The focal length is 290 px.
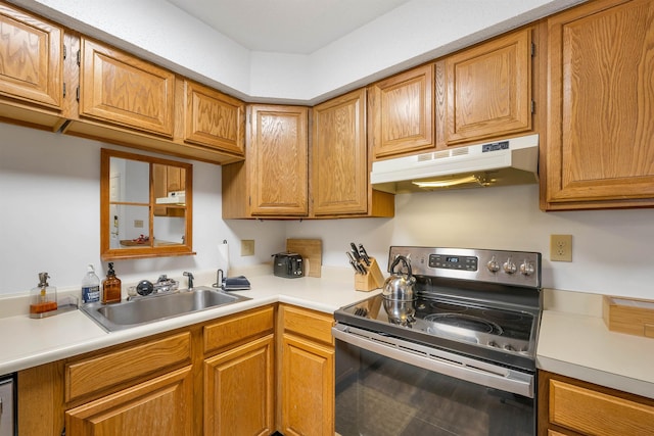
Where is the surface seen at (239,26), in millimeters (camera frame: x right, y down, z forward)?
(-492, -1082, 1633)

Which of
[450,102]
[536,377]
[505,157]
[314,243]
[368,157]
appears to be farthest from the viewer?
[314,243]

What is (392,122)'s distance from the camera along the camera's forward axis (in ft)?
5.16

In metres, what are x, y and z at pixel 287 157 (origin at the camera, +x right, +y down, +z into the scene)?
(-0.26, -0.40, 1.92)

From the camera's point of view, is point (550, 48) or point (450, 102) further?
point (450, 102)

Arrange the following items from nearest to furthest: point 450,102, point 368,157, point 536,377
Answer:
point 536,377 → point 450,102 → point 368,157

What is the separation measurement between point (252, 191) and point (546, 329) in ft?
5.34

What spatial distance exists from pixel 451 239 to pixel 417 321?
1.97 feet

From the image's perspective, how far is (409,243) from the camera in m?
1.77

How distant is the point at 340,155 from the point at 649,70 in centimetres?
129

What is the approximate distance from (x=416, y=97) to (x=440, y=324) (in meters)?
1.10

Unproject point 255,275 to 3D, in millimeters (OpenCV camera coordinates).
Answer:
(-541, 436, 2209)

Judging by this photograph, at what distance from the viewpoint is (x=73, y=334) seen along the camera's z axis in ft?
3.40

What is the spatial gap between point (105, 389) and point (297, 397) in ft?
2.84

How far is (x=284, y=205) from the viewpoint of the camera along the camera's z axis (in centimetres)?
191

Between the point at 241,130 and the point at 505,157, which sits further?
the point at 241,130

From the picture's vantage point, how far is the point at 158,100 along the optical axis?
1.46 m

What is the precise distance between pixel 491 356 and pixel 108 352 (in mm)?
1303

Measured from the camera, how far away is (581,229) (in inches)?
50.5

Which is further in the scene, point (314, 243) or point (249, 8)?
point (314, 243)

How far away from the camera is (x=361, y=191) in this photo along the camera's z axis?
1676mm

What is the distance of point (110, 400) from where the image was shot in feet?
3.39

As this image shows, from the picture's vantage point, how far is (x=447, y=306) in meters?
1.47
